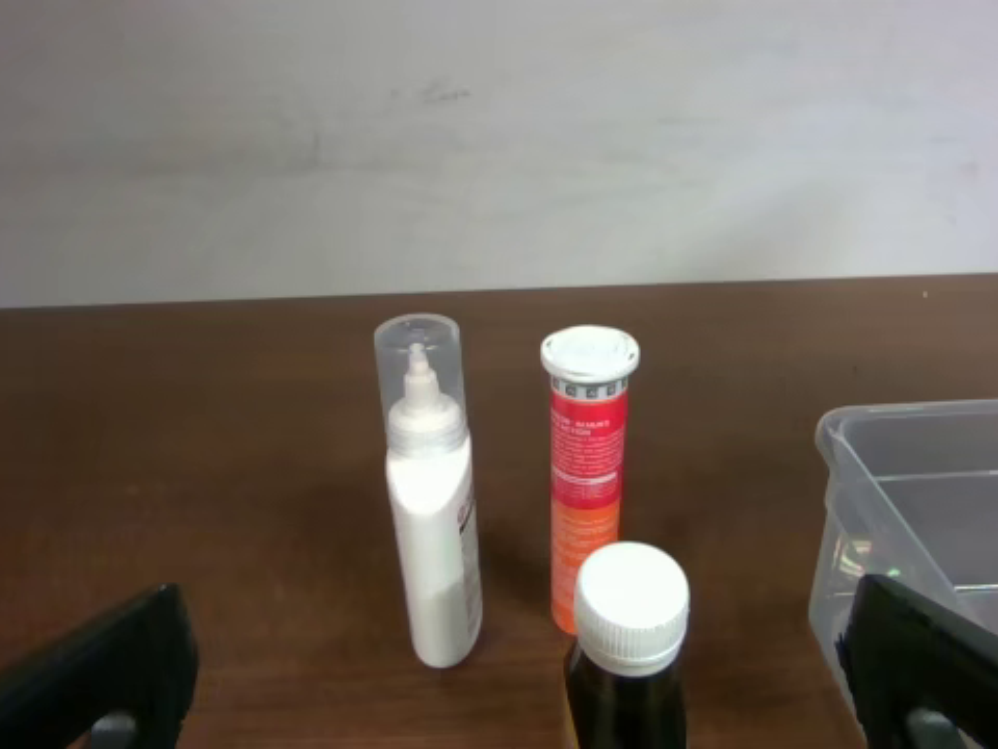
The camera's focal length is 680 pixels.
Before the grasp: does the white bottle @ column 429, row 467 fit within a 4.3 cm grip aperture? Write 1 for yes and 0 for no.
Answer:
1
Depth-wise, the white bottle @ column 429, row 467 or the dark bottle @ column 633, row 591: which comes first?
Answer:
The dark bottle is closest.
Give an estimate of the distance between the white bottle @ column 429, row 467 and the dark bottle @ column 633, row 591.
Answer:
Around 9.4 cm.
